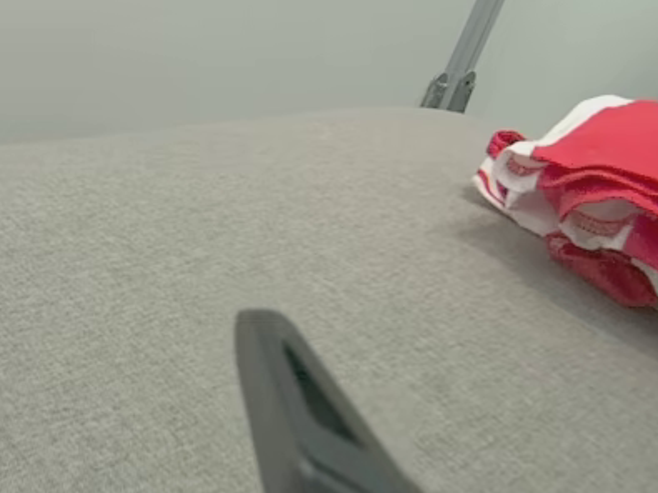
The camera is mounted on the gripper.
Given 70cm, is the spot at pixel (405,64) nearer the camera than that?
nope
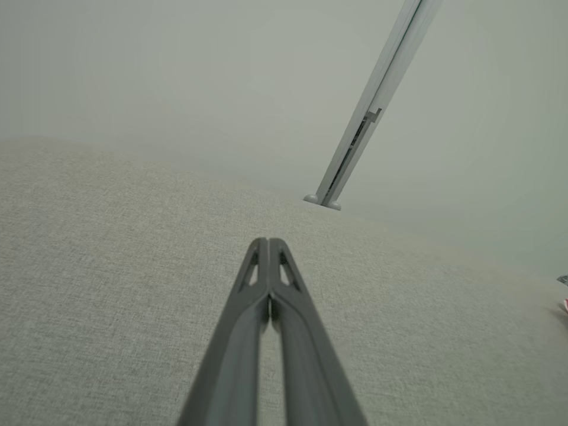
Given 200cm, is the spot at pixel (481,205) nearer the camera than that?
yep
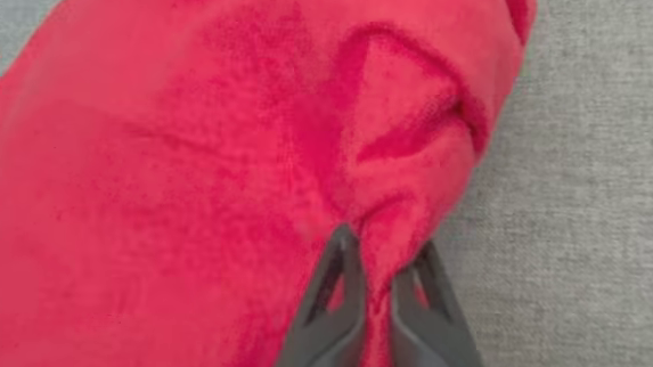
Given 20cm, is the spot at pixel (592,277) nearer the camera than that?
yep
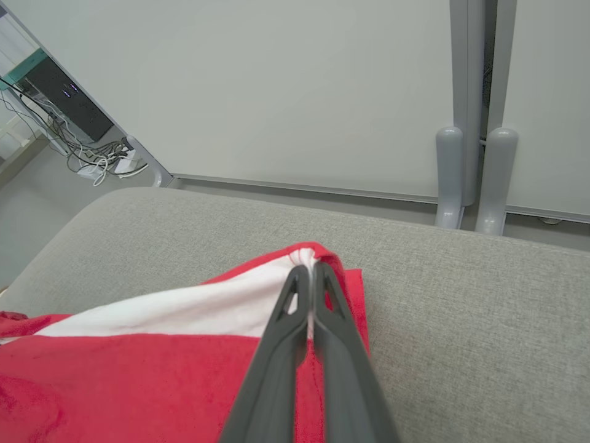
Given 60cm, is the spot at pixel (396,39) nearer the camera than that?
yep
